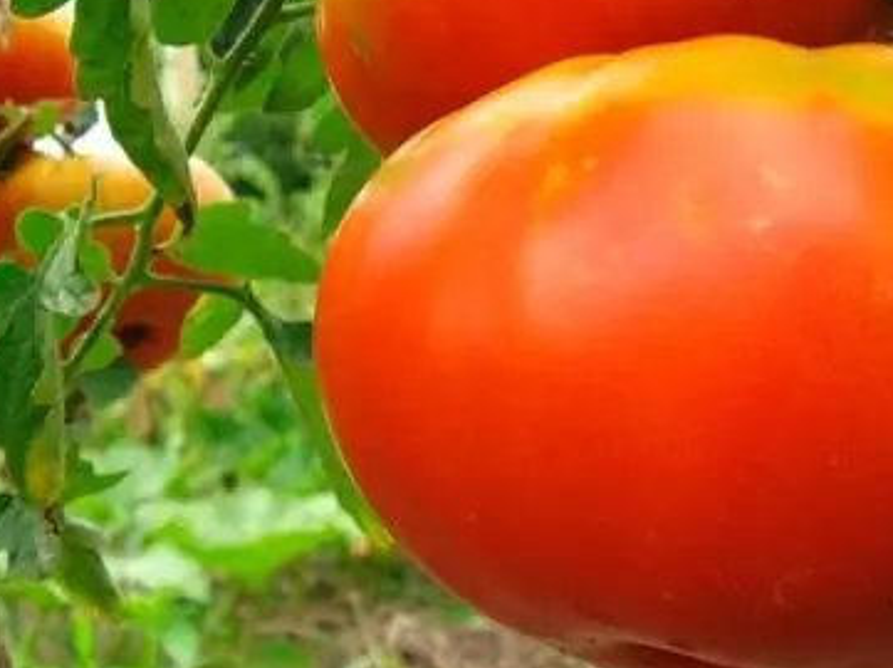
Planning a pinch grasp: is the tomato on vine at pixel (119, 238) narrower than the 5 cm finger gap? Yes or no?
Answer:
no
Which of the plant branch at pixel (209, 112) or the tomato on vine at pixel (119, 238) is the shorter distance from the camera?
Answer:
the plant branch
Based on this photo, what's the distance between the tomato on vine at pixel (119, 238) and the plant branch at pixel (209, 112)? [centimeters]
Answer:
21.9 cm
